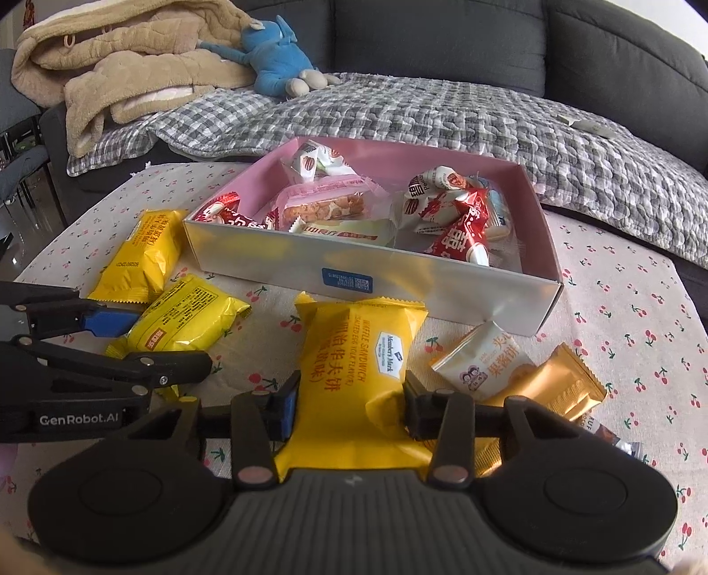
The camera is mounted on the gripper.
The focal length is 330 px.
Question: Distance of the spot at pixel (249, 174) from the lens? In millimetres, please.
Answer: approximately 285 mm

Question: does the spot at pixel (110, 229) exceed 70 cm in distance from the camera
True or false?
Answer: false

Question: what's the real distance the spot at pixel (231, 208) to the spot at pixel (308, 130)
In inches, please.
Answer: approximately 8.4 in

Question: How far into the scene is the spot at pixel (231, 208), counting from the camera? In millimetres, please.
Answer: approximately 245 mm

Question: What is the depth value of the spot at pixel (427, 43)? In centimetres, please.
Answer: approximately 64.7 cm

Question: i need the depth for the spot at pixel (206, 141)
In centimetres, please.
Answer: approximately 45.9 cm

